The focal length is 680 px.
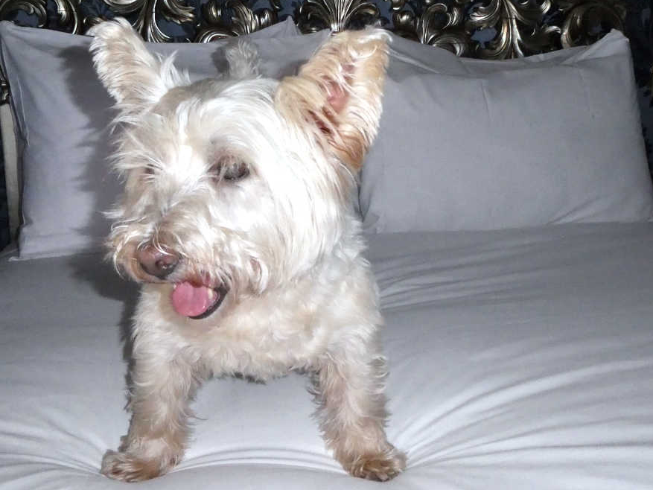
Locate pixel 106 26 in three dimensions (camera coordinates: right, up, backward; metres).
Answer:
(-0.40, 0.40, -1.24)

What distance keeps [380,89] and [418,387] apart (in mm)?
581

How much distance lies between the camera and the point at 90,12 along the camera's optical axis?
2.67 m

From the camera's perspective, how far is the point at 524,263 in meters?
1.93

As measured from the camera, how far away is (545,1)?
290 centimetres

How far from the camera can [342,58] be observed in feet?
3.70

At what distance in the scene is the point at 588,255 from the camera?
77.7 inches

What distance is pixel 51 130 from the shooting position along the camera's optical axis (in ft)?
6.94

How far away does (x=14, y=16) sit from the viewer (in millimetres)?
2614

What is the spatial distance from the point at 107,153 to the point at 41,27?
88 centimetres

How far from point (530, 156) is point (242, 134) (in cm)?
134

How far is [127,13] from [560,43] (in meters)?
1.84

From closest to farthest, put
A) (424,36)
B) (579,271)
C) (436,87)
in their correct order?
(579,271)
(436,87)
(424,36)

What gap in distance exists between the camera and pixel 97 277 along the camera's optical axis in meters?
1.91

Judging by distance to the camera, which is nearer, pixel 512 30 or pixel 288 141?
pixel 288 141

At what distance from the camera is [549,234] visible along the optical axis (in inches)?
85.6

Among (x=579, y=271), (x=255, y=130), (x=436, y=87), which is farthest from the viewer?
(x=436, y=87)

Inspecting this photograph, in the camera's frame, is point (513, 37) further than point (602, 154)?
Yes

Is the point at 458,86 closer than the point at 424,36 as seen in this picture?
Yes

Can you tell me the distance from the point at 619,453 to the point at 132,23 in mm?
2314

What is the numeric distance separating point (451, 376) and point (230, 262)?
499 mm

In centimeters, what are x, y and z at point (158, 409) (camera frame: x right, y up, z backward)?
(-30, -29, -122)

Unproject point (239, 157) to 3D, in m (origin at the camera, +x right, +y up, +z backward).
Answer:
(-0.15, 0.15, -1.19)
